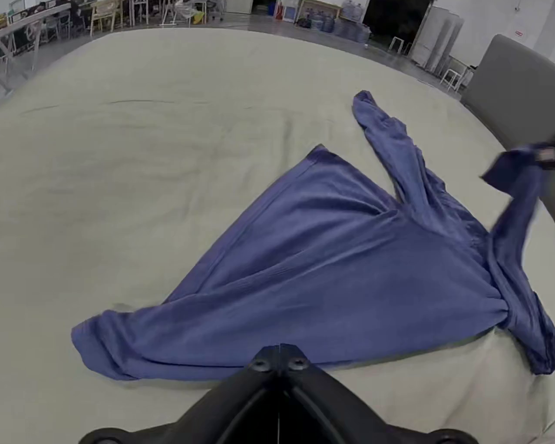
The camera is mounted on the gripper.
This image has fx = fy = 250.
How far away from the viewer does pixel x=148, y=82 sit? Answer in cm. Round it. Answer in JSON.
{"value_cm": 45}
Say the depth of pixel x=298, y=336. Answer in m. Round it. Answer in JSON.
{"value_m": 0.18}
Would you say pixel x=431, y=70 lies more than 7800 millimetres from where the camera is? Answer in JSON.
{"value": false}
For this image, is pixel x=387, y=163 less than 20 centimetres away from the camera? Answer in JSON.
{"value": false}
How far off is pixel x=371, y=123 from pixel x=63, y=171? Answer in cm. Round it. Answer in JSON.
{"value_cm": 55}
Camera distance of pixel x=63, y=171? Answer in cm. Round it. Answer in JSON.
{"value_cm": 26}
